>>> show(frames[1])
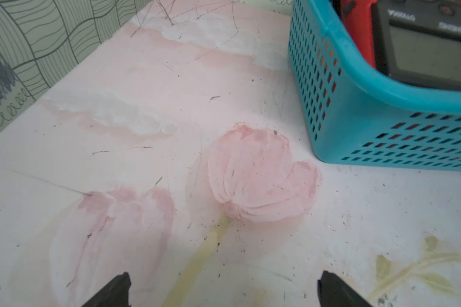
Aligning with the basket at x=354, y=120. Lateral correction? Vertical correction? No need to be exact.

Approximately 9cm right and 6cm up.

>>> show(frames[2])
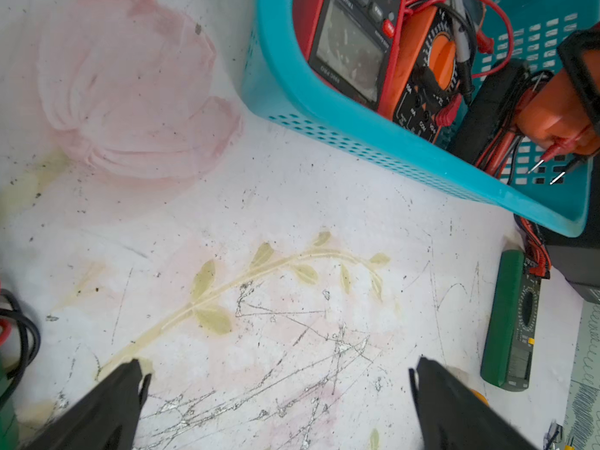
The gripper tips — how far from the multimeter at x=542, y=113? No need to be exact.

The fingertips are 27cm from the multimeter at x=542, y=113.

